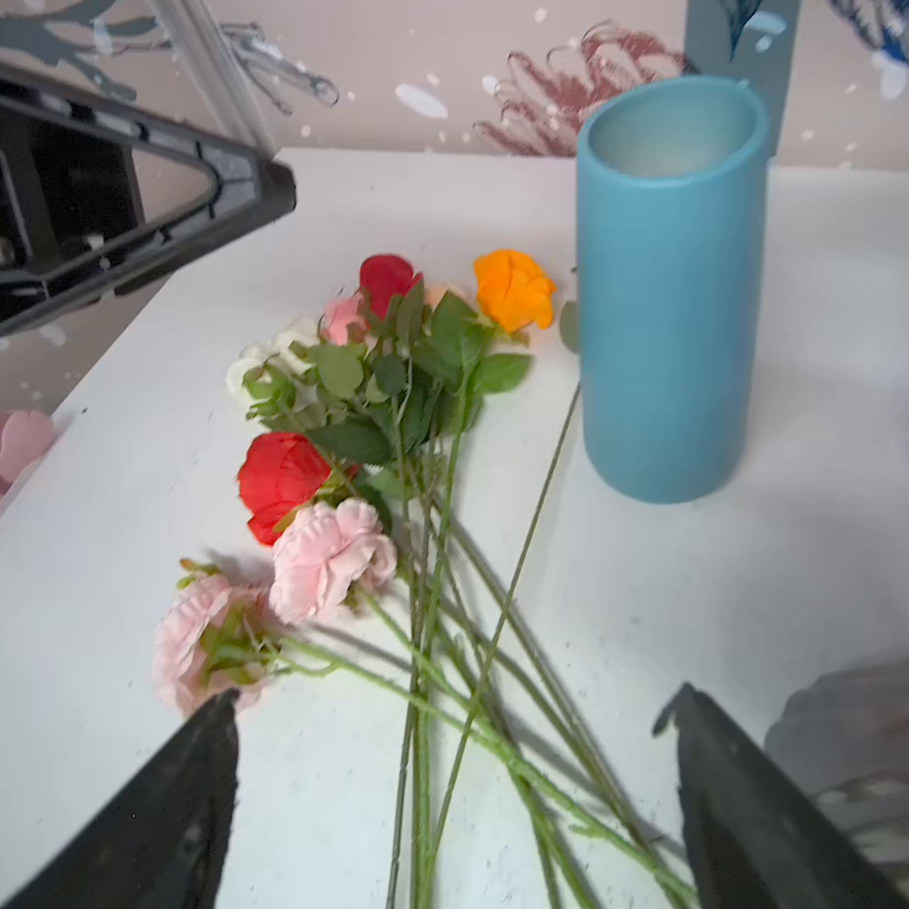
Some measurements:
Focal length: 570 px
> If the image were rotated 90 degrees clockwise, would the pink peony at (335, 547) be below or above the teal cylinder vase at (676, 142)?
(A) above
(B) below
(A)
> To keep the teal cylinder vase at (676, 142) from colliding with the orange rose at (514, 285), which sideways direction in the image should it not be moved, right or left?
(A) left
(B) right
(A)
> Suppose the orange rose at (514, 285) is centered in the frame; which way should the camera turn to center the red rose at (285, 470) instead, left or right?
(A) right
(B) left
(B)
